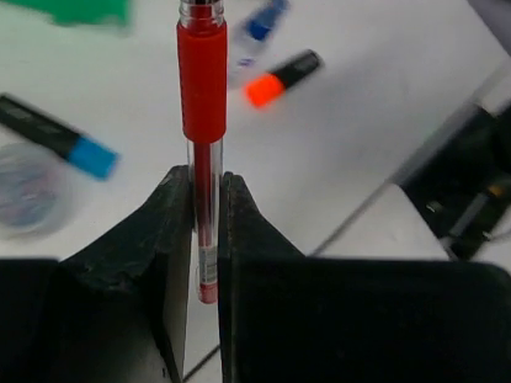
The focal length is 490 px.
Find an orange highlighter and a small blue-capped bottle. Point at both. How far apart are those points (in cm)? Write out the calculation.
Orange highlighter: pixel (273, 83), depth: about 48.0 cm
Small blue-capped bottle: pixel (253, 36), depth: about 39.1 cm
Offset across the image: about 3.9 cm
Depth offset = 48.0 - 39.1 = 8.9 cm
Straight-line distance = sqrt(offset across the image^2 + depth offset^2) = sqrt(3.9^2 + 8.9^2) = 9.7 cm
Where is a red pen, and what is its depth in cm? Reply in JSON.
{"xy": [200, 25], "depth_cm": 9.4}
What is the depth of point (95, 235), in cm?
37.4
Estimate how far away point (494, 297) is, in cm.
3.3
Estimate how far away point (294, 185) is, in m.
0.465
